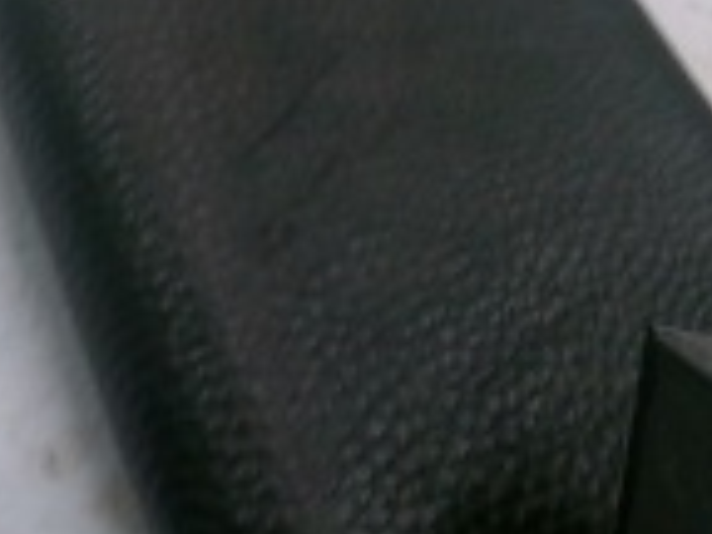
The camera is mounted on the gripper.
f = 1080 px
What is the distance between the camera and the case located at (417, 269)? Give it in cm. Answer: 10.5 cm
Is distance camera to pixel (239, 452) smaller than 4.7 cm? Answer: No
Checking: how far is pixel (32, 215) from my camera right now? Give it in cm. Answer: 12.1 cm
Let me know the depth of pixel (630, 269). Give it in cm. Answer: 12.2 cm
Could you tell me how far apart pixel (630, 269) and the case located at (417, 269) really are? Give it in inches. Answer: 1.1 in
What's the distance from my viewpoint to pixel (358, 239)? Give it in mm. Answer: 104 mm
